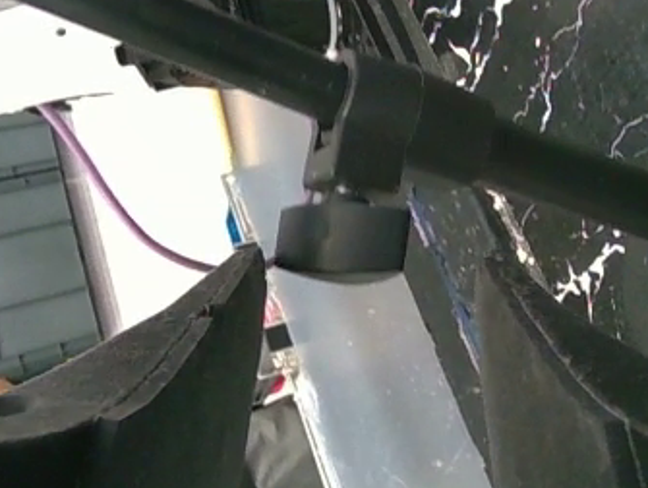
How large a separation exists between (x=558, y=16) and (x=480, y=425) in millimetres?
270

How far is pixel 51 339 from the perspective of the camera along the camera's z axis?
228.7cm

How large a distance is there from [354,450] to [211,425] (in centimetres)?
67.8

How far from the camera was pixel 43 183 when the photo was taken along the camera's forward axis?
244.9cm

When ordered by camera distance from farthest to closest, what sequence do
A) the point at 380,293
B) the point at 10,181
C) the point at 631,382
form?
the point at 10,181
the point at 380,293
the point at 631,382

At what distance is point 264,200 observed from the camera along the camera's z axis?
0.857 metres

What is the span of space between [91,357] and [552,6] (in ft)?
0.904

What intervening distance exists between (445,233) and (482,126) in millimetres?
327

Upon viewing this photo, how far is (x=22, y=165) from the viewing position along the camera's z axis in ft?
8.048

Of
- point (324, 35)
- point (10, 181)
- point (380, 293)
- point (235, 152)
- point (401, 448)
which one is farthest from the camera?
point (10, 181)

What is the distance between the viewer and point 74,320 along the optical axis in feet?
7.626

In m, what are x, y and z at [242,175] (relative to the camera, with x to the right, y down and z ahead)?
(-0.098, -0.085, 0.932)

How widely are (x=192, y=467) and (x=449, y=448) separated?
47.0 cm

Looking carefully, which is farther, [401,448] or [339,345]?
[339,345]

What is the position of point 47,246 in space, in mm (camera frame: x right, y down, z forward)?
(-839, 4, 2381)

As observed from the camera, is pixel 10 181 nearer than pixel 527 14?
No

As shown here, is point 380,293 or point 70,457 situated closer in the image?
point 70,457

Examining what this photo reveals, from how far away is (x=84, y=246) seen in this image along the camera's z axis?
7.922ft

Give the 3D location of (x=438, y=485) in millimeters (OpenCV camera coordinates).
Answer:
(85, 177, 576)

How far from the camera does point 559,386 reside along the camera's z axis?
8.2cm

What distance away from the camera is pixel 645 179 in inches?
6.60

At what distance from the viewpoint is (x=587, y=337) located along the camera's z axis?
97 millimetres

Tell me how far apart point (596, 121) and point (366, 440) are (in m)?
0.477
